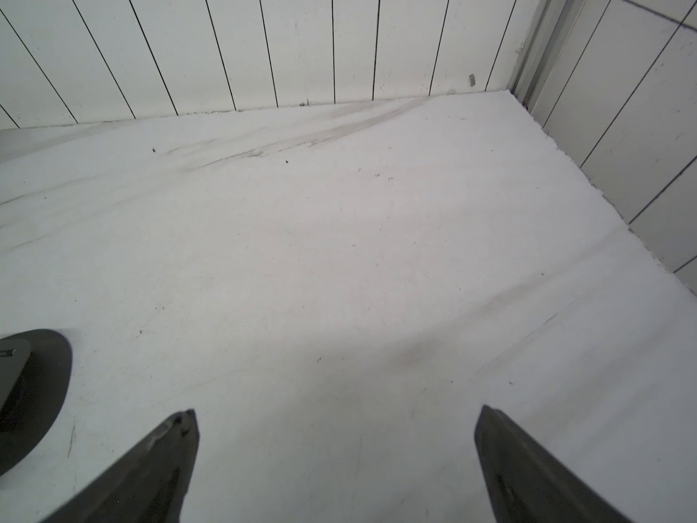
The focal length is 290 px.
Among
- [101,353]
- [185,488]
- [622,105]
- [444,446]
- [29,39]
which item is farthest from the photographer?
[29,39]

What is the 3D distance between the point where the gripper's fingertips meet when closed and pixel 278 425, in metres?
0.076

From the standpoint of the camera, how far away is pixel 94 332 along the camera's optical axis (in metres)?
0.184

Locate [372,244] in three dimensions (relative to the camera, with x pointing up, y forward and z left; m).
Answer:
(0.012, 0.232, -0.018)

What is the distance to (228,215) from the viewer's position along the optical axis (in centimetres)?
25.0

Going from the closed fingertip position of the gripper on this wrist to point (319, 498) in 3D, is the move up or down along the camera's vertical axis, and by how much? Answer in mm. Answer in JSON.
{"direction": "down", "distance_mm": 54}

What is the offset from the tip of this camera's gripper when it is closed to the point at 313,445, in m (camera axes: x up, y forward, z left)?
(-0.038, 0.055, 0.014)

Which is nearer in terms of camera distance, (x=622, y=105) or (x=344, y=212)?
(x=344, y=212)

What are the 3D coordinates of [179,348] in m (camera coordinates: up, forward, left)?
(-0.051, 0.180, 0.107)

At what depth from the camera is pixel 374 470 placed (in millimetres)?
145

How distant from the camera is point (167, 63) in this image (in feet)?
1.127

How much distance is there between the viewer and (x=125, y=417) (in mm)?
155

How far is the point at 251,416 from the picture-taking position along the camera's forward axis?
15.8 cm

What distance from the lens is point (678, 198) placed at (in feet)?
0.791

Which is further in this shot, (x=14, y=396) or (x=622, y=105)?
(x=622, y=105)

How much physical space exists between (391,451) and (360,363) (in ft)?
0.147

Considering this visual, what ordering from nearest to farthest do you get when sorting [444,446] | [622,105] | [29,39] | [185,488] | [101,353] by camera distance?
[185,488]
[444,446]
[101,353]
[622,105]
[29,39]

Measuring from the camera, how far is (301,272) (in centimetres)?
21.5

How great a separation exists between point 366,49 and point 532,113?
0.223 metres

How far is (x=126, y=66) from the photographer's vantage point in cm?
34.0

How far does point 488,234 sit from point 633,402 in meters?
0.125

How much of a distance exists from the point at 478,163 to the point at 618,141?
0.405 feet

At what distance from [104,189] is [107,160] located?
0.163ft

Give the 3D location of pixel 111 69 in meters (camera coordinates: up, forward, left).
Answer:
(0.218, 0.339, 0.289)

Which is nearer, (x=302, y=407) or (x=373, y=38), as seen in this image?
(x=302, y=407)

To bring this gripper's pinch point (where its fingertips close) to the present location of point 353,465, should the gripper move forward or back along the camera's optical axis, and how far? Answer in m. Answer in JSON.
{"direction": "forward", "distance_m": 0.051}

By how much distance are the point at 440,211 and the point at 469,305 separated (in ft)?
0.285
